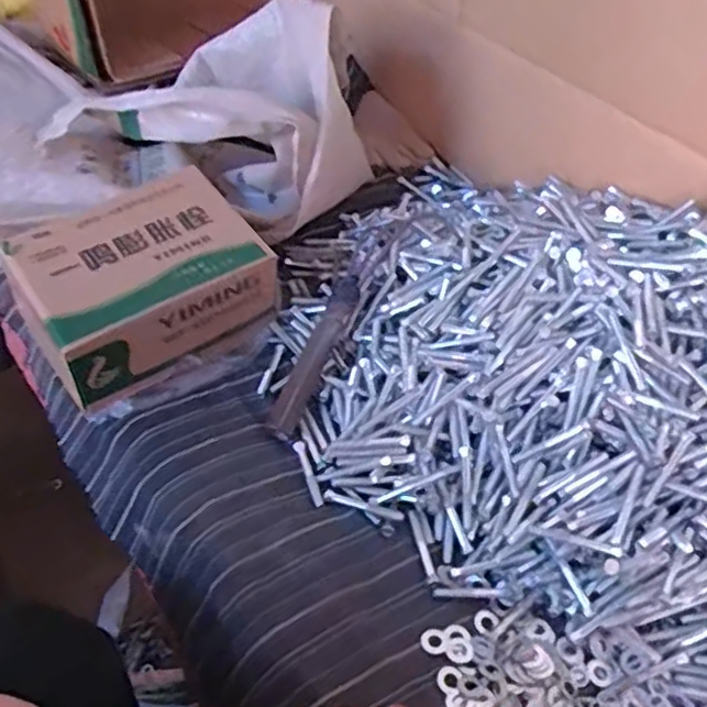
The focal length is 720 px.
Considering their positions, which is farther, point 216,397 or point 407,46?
point 407,46

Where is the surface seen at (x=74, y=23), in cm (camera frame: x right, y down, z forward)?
(-34.1, -40.2, 88.9)

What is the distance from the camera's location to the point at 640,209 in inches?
25.39

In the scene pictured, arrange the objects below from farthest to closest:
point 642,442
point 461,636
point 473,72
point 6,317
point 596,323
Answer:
point 473,72 > point 6,317 > point 596,323 > point 642,442 > point 461,636

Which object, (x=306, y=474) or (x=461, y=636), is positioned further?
(x=306, y=474)

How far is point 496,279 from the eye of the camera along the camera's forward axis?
593 millimetres

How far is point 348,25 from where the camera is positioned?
3.121 ft

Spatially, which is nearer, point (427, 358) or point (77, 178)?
point (427, 358)

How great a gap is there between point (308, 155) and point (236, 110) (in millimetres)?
77

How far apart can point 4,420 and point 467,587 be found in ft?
2.534

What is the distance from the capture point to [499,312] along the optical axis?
1.833 feet

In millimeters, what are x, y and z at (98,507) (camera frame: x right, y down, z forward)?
(-196, 119, 543)

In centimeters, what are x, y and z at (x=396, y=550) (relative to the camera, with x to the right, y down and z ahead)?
(2.9, 13.3, 48.2)

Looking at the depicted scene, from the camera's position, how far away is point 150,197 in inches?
22.97

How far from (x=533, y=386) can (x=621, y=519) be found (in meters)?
0.107

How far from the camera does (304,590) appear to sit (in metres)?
0.446

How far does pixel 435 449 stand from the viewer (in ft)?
1.755

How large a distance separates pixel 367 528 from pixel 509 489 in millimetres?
104

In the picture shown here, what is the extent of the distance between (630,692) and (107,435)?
0.398 metres

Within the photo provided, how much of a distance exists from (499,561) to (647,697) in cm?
11.3

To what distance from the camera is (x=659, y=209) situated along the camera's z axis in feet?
2.125

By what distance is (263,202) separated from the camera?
2.491ft

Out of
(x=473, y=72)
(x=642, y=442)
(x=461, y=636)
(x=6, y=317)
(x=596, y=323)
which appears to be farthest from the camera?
(x=473, y=72)
